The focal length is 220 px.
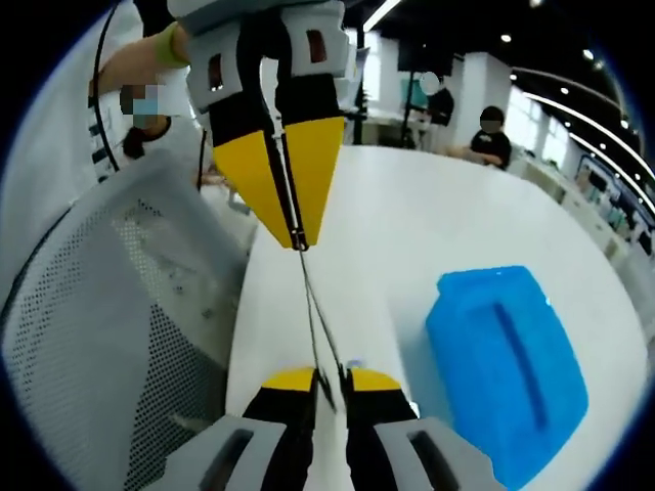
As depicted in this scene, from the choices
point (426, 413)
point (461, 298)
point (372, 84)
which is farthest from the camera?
point (372, 84)

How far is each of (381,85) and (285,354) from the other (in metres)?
4.284

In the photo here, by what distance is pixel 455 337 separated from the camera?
5.03 inches

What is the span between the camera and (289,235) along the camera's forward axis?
8.1cm

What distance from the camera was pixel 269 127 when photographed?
71 mm

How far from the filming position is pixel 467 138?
2736 millimetres

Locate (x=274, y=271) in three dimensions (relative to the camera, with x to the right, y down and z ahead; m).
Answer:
(-0.058, 0.010, 0.222)

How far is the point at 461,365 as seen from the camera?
118 millimetres

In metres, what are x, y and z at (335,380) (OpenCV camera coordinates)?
(0.004, 0.088, 0.144)

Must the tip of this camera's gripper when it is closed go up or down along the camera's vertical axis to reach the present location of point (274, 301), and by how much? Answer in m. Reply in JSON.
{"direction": "up", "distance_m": 0.025}

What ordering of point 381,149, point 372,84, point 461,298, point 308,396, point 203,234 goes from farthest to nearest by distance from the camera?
point 372,84 > point 381,149 > point 203,234 > point 461,298 > point 308,396

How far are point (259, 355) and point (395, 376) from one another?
0.108 meters

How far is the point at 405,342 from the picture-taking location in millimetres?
167

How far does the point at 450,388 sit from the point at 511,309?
117 millimetres

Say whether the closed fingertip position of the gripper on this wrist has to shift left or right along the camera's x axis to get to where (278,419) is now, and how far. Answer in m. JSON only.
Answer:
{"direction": "left", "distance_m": 0.021}

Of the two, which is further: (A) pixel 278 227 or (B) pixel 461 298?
(B) pixel 461 298

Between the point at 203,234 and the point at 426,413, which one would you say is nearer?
the point at 426,413

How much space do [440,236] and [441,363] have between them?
18.7 cm

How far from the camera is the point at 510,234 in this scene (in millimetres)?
297

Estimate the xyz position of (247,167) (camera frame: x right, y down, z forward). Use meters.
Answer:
(-0.031, -0.035, 0.071)

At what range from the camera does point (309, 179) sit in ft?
0.240

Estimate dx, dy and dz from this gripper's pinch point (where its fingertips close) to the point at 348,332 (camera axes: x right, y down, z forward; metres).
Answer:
(0.011, -0.003, 0.048)

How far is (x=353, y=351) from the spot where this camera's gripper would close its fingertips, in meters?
0.040

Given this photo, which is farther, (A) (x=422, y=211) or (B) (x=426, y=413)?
(A) (x=422, y=211)

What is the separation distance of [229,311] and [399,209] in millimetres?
280

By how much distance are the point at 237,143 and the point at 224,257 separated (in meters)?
0.168

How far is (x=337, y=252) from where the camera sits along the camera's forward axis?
246mm
